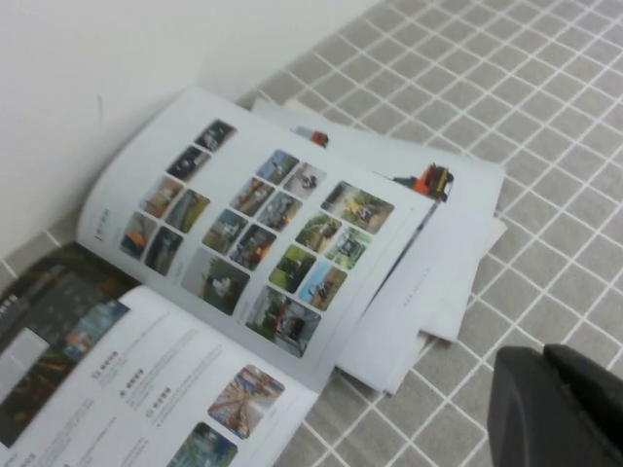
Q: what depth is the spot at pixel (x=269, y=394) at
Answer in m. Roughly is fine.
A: Around 0.49 m.
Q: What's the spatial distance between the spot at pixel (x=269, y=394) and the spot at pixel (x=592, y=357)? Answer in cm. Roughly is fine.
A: My estimate is 28 cm.
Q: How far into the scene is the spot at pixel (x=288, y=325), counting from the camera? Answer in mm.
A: Close to 513 mm.
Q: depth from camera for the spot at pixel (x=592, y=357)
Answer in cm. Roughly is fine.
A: Roughly 51 cm.
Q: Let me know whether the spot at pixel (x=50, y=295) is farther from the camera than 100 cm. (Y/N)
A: N
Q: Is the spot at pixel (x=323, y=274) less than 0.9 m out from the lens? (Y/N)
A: Y
